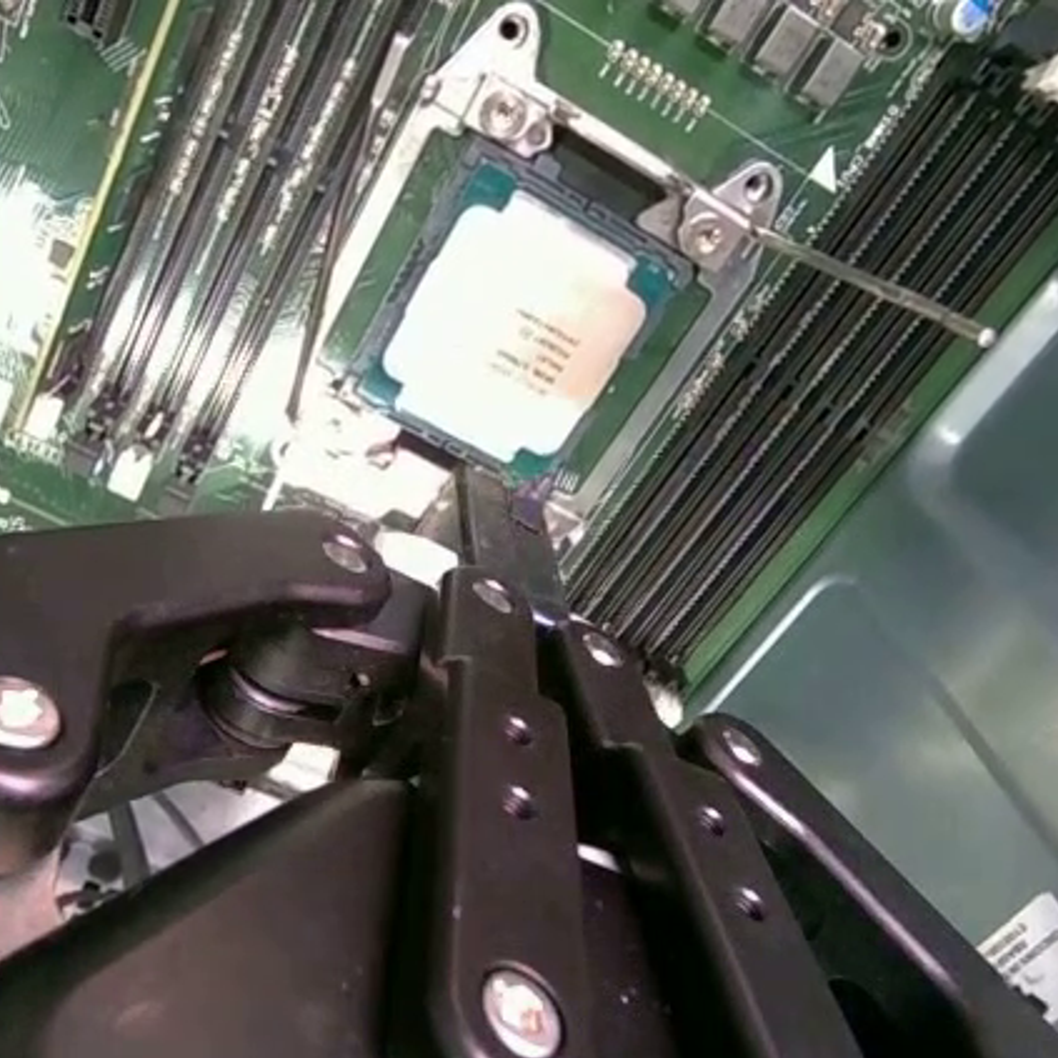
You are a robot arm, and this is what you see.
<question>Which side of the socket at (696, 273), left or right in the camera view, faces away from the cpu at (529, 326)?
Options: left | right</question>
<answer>right</answer>
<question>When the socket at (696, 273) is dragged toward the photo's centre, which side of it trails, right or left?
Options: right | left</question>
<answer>right</answer>
